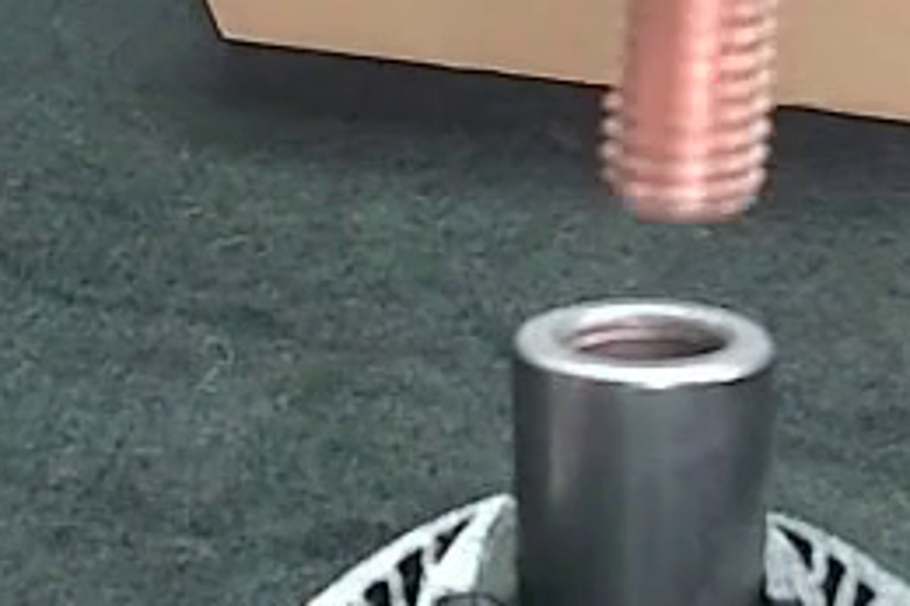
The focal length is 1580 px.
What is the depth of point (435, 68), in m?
0.336
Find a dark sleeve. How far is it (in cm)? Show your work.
Pixel: (642, 432)
Edge pixels: (516, 569), (764, 569)
Apparent size = 764 − 516 = 248 px
Real size ≈ 1.9 cm
Distance = focal length × real size ÷ apparent size = 1580 × 1.9 ÷ 248 = 12.1 cm
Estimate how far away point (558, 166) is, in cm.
31.3
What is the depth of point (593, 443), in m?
0.113
